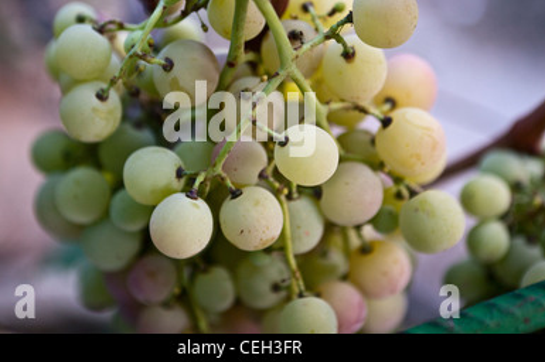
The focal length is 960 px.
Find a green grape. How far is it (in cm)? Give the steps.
Location: (412, 143)
Edges: (394, 112), (429, 174)
Size in pixels = √((429 − 394)² + (174 − 112)²) = 71 px
Physical size ≈ 1.8 cm
Distance = focal length × physical size / size in pixels = 960 × 1.8 / 71 = 24.3 cm
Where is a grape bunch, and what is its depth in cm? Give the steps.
Location: (244, 152)
Edges: (61, 109), (460, 207)
Size in pixels = √((460 − 61)² + (207 − 109)²) = 411 px
Physical size ≈ 10.3 cm
Distance = focal length × physical size / size in pixels = 960 × 10.3 / 411 = 24.1 cm
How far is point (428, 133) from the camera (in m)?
0.237
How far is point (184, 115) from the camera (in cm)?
24.0
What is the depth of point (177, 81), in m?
0.227
